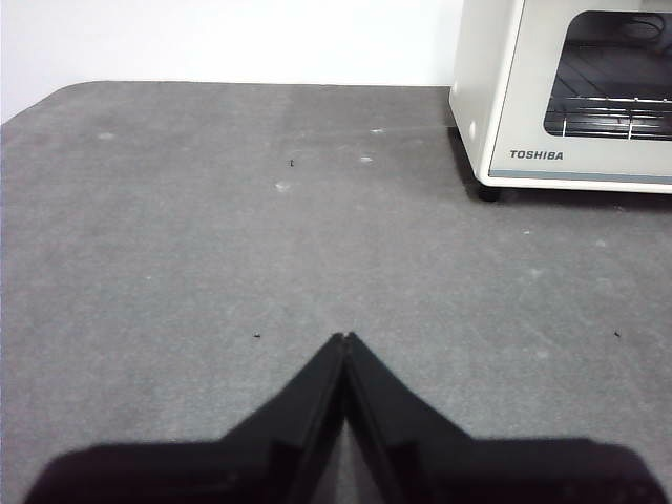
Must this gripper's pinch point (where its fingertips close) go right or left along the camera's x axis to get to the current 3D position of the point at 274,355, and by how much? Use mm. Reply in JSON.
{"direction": "left", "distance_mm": 40}

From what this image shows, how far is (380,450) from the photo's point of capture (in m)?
0.077

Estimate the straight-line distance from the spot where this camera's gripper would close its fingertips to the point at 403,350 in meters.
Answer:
0.158

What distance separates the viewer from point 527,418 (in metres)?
0.239

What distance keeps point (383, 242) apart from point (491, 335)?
114mm

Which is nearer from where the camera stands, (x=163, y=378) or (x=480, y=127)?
(x=163, y=378)

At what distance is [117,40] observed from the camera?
2.168 feet

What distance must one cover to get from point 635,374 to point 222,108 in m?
0.524

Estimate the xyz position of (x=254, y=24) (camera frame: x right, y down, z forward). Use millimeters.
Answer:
(-121, -311, 652)

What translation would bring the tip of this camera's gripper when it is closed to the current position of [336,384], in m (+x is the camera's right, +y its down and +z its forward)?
(-0.003, -0.001, -0.020)

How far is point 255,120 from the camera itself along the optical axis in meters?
0.573

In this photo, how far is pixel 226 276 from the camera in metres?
0.327

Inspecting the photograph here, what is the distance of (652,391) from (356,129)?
1.310 ft

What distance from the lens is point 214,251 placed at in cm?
35.1

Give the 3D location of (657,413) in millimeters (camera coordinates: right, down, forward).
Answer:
(160, 82, 243)

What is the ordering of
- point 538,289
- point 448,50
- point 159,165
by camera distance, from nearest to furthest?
point 538,289
point 159,165
point 448,50

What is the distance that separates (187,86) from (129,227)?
372mm

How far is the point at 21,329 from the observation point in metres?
0.282

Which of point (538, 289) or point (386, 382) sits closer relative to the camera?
point (386, 382)

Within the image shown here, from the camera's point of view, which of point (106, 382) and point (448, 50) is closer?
point (106, 382)

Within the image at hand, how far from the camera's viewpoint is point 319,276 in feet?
1.080

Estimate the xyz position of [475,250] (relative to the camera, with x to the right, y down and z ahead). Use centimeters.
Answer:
(9.9, -0.2, 35.8)

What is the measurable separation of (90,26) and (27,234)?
1.394 feet

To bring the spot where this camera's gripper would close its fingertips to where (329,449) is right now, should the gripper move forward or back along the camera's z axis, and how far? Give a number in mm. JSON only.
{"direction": "back", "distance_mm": 26}

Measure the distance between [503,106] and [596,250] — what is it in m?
0.129

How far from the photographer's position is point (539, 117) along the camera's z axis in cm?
35.9

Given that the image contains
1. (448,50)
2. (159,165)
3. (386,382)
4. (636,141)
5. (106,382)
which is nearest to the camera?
(386,382)
